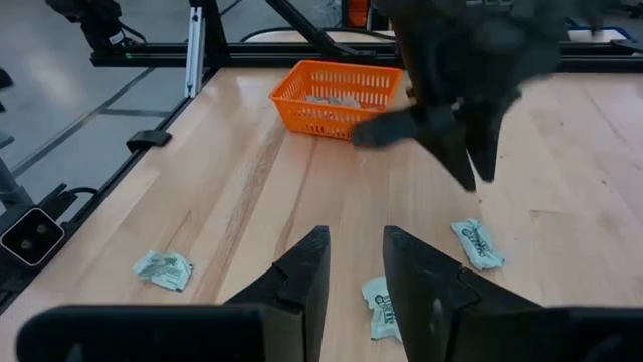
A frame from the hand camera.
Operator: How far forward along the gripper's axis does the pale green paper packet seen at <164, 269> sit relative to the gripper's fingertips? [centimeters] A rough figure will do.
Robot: Something like 15 centimeters.
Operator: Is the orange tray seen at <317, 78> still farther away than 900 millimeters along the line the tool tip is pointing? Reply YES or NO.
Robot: NO
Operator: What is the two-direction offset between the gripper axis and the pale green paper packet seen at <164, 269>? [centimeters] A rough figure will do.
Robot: Move 16 centimeters left and 12 centimeters down.
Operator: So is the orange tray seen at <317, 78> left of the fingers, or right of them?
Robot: Left.
